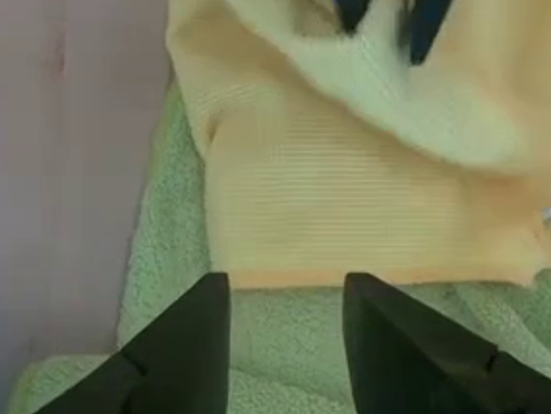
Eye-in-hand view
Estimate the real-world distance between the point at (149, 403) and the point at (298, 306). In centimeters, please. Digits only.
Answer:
17.7
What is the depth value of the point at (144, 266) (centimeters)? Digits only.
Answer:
23.0
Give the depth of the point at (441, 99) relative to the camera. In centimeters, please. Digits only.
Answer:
20.4
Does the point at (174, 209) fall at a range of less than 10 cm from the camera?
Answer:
no
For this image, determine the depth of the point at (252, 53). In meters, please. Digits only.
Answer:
0.225
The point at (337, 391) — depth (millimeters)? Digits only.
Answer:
233
